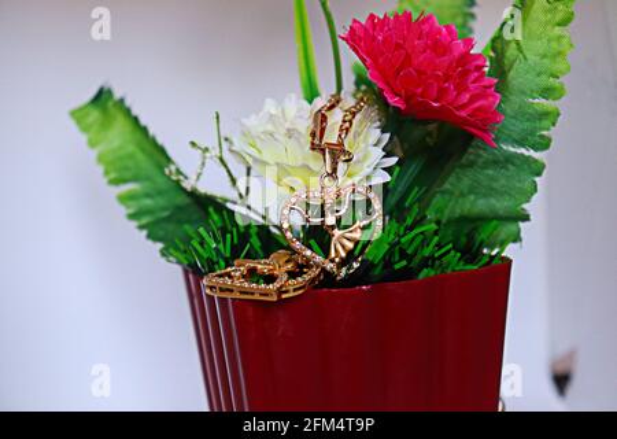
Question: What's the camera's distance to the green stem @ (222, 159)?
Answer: It's 31.5cm away.

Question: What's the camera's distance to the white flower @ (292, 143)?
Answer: It's 29.4cm away.

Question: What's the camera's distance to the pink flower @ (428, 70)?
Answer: It's 28.3cm away.

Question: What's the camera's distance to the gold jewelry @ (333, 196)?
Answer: It's 28.9cm away.

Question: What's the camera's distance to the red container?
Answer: It's 28.7cm away.

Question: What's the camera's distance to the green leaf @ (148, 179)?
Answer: It's 34.1cm away.

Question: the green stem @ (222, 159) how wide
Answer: I'd estimate 0.2cm.

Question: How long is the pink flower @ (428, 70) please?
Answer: Around 4.5cm long.

